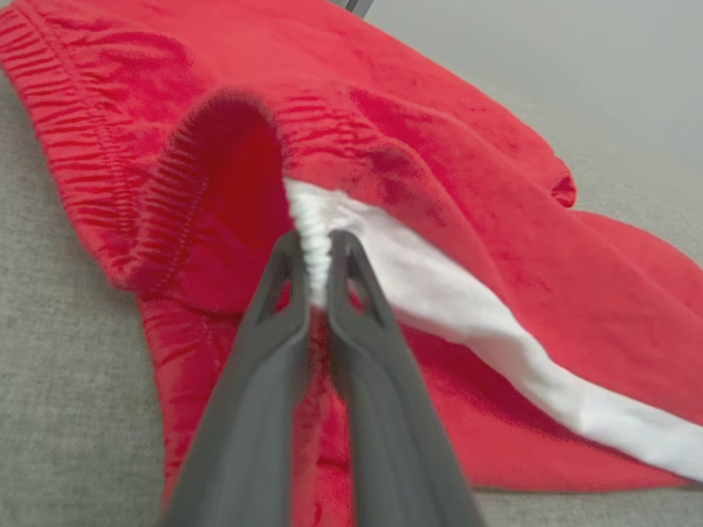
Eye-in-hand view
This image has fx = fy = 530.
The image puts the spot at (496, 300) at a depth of thirteen centimetres.
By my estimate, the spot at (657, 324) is eighteen centimetres from the camera.
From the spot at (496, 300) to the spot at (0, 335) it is twelve centimetres.
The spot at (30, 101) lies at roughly thirteen centimetres from the camera.
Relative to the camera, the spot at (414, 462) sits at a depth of six centimetres.
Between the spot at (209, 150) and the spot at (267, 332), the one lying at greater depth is the spot at (209, 150).
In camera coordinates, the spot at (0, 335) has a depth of twelve centimetres.
